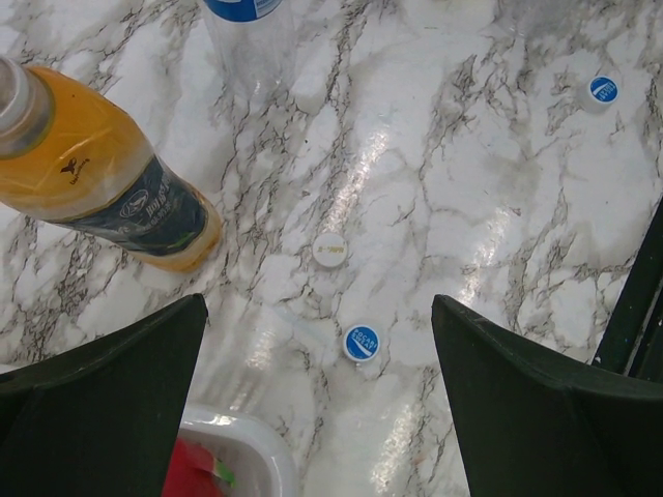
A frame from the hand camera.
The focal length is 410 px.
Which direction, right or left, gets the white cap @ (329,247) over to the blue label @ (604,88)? Right
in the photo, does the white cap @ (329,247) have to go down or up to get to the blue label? Up
